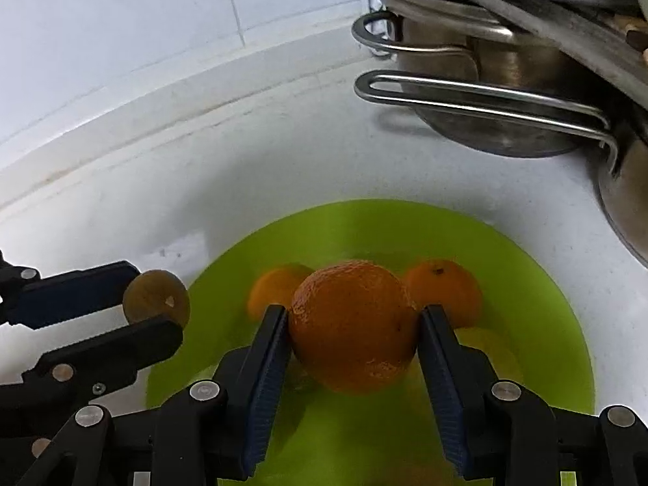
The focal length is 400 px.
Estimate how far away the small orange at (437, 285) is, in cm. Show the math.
Physical size ≈ 3.9 cm
Edge pixels: (409, 271), (482, 309)
Apparent size = √((482 − 409)² + (309 − 271)²) = 82 px
Depth = focal length × physical size / apparent size = 400 × 3.9 / 82 = 19.0 cm
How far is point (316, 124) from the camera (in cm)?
33.3
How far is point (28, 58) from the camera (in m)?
0.261
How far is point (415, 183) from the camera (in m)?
0.277
